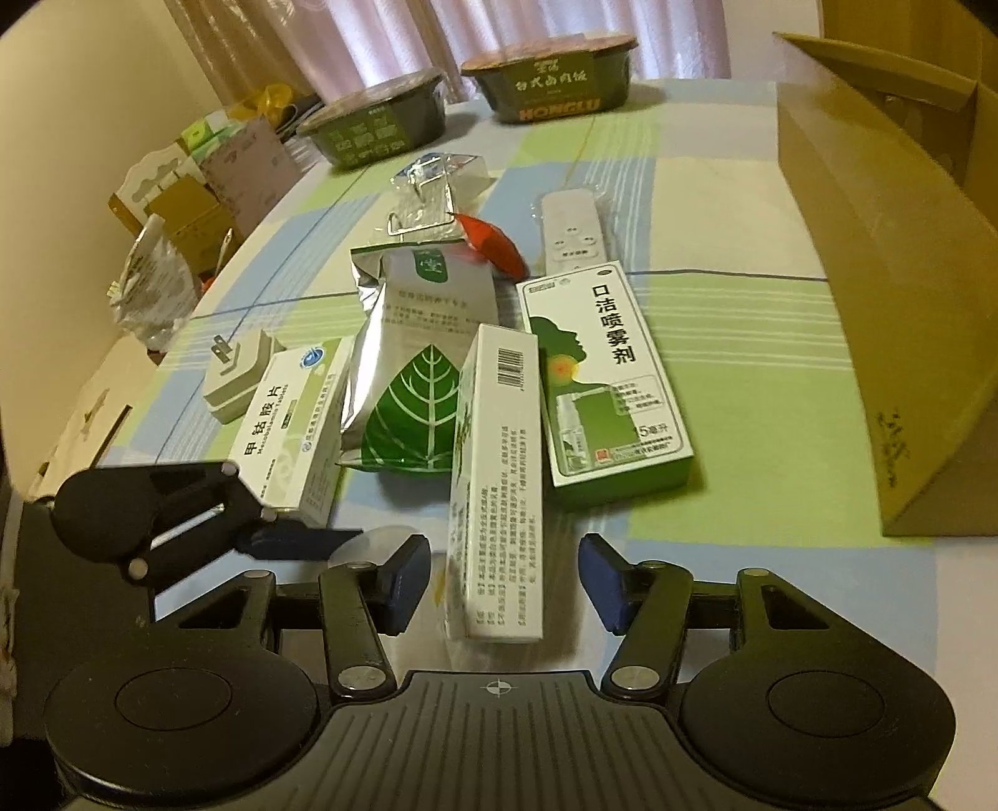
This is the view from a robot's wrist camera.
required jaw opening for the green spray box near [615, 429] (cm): 5.2
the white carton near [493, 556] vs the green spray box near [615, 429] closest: white carton
